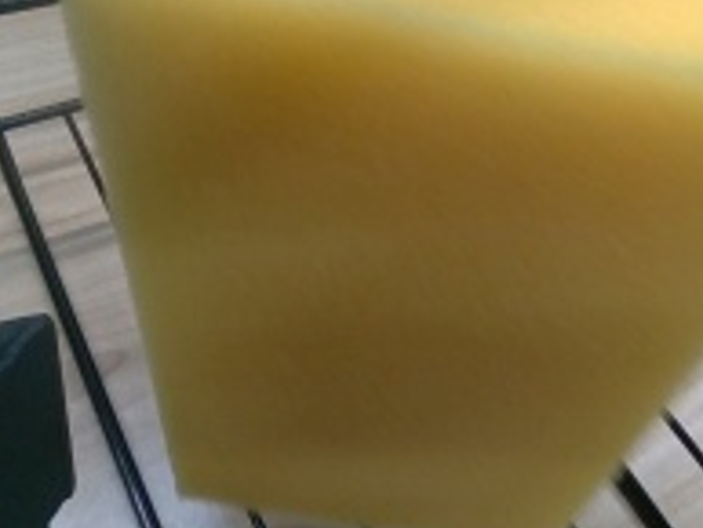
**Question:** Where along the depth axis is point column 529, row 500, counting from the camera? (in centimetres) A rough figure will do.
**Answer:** approx. 12cm

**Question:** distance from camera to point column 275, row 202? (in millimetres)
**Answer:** approx. 74mm

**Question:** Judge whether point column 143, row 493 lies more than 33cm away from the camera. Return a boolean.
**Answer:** false

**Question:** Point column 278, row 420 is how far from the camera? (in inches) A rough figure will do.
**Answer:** approx. 4in

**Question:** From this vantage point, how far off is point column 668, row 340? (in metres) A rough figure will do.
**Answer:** approx. 0.08m

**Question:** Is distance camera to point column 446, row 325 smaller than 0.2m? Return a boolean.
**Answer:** true

